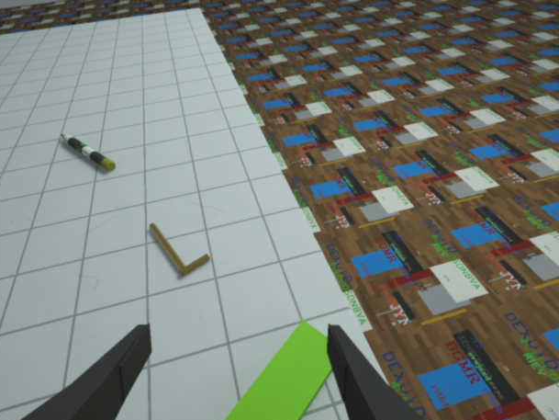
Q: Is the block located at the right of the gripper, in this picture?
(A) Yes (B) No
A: A
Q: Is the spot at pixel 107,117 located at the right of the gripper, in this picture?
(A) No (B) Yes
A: A
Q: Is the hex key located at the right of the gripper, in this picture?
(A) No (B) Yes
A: A
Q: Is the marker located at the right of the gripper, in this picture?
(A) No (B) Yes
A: A
